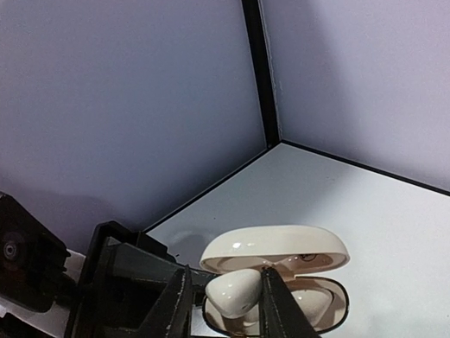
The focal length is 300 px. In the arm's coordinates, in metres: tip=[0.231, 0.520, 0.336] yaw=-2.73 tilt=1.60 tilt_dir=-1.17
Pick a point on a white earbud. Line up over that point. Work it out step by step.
White earbud: at (232, 292)
Spot straight below the gripper: (227, 281)
Offset right in the picture ≈ 0.003 m
Offset up in the picture ≈ -0.009 m
Picture right, in the arm's axes = (cos(yaw), sin(yaw)) = (cos(-2.73), sin(-2.73)) = (-0.916, -0.400)
Picture up, in the arm's axes = (-sin(yaw), cos(yaw)) = (0.400, -0.916)
Move = offset right × picture right + offset up × picture up = 0.003 × (-0.916, -0.400) + (-0.009) × (0.400, -0.916) = (-0.006, 0.007) m
Target = tip + move = (0.231, 0.520) + (-0.006, 0.007) = (0.225, 0.527) m
Distance to move = √((-0.006)² + 0.007²) = 0.009 m
Lined up already (within 0.02 m)? 0.009 < 0.02, so yes
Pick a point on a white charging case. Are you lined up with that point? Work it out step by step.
White charging case: at (298, 251)
Spot straight below the gripper: (227, 281)
Offset right in the picture ≈ 0.025 m
Offset up in the picture ≈ 0.003 m
Picture right, in the arm's axes = (cos(yaw), sin(yaw)) = (cos(-2.73), sin(-2.73)) = (-0.916, -0.400)
Picture up, in the arm's axes = (-sin(yaw), cos(yaw)) = (0.400, -0.916)
Move = offset right × picture right + offset up × picture up = 0.025 × (-0.916, -0.400) + 0.003 × (0.400, -0.916) = (-0.022, -0.013) m
Target = tip + move = (0.231, 0.520) + (-0.022, -0.013) = (0.209, 0.507) m
Distance to move = √((-0.022)² + (-0.013)²) = 0.026 m
Lined up (within 0.02 m)? 0.026 ≥ 0.02, so no
